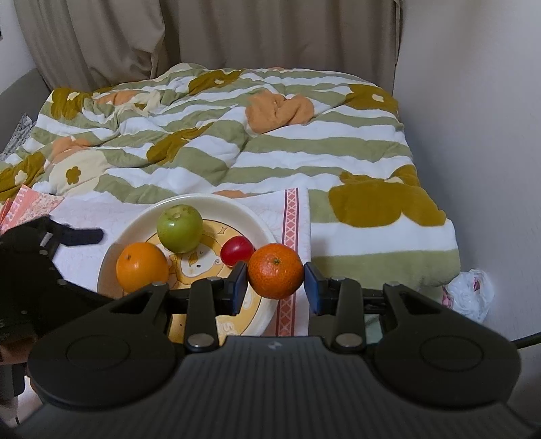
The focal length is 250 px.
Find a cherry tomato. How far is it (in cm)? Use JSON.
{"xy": [237, 249], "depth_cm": 24.7}
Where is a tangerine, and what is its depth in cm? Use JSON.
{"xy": [275, 267], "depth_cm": 13.1}
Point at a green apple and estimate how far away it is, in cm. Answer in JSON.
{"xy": [179, 227], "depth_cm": 24.2}
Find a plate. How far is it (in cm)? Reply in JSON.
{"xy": [226, 218], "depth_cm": 28.7}
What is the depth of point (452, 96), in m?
0.566
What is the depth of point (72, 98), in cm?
80.6
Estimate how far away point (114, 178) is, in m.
0.645
